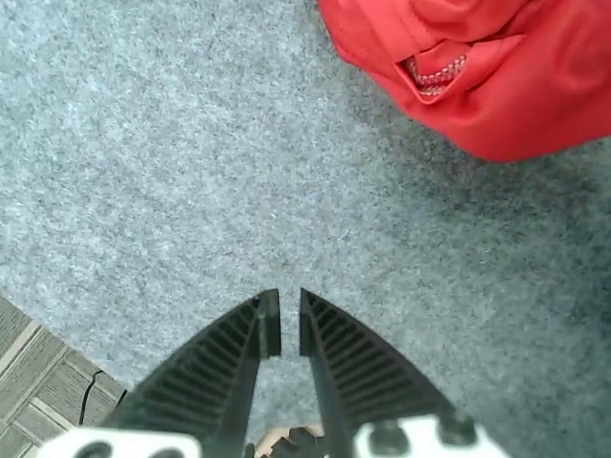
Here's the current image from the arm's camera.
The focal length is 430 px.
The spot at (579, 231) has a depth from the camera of 20.9 cm.
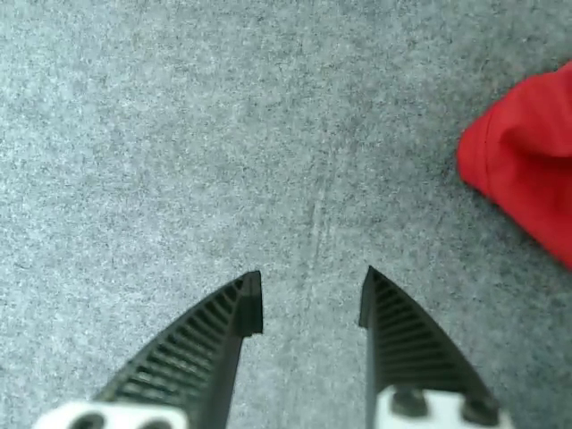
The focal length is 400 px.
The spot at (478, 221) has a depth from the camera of 25.4 cm.
